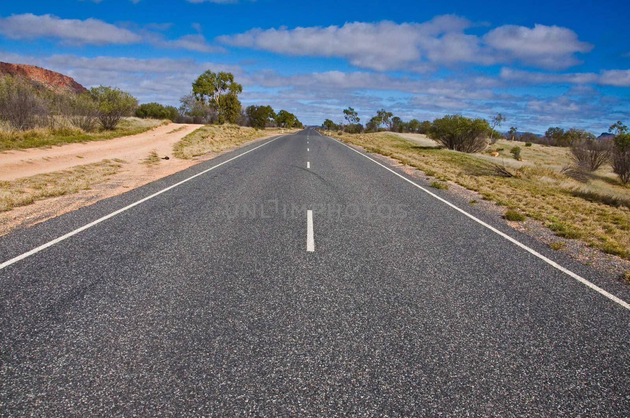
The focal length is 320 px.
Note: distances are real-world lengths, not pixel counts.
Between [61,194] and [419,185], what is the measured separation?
10309 mm

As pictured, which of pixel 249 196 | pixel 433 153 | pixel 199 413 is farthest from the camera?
pixel 433 153

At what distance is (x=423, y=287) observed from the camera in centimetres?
393

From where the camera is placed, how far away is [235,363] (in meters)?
2.59

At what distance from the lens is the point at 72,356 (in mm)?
2598

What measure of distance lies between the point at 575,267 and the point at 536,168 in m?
16.3

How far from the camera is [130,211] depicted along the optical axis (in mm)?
6551

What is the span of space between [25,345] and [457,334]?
383 cm

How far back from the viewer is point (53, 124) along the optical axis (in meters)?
19.6

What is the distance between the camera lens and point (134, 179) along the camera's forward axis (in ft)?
34.9

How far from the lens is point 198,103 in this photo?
191ft

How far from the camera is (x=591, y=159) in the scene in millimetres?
22688

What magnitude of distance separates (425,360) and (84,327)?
10.1 feet

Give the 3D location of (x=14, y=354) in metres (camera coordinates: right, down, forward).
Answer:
(-2.43, 1.18, 2.59)

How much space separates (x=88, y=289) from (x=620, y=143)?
2500 centimetres

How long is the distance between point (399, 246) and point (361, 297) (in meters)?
1.85

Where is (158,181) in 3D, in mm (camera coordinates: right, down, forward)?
(-4936, -869, 10117)

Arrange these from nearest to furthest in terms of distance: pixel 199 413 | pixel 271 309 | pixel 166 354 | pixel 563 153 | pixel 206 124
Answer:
pixel 199 413
pixel 166 354
pixel 271 309
pixel 563 153
pixel 206 124

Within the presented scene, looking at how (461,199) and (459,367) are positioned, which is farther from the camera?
(461,199)

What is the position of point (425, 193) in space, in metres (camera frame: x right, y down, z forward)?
(3.29, -0.47, 9.59)

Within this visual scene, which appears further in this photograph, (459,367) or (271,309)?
(271,309)

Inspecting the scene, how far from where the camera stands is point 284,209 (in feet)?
23.4

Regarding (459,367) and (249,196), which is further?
(249,196)
